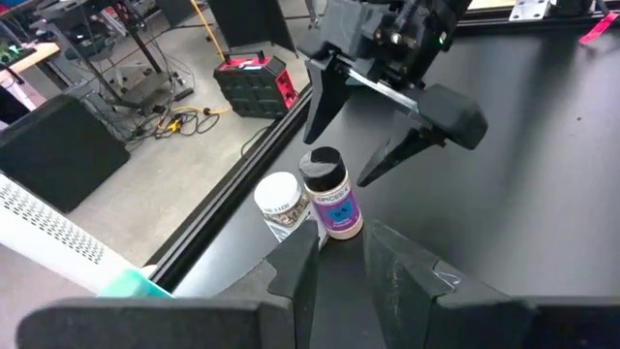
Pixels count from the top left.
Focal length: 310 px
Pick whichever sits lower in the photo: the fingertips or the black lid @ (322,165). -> The fingertips are lower in the photo.
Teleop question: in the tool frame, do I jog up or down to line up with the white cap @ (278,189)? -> It's down in the gripper's frame.
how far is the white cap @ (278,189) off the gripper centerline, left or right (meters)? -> 0.04 m to the left or so.
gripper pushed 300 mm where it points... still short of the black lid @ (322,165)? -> No.
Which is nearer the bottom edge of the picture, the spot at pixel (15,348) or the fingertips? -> The spot at pixel (15,348) is closer to the bottom edge than the fingertips.
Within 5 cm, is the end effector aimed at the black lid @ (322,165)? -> Yes.
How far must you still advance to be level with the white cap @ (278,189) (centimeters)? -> Looks like 19 cm.
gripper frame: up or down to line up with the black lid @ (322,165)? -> Shift down.
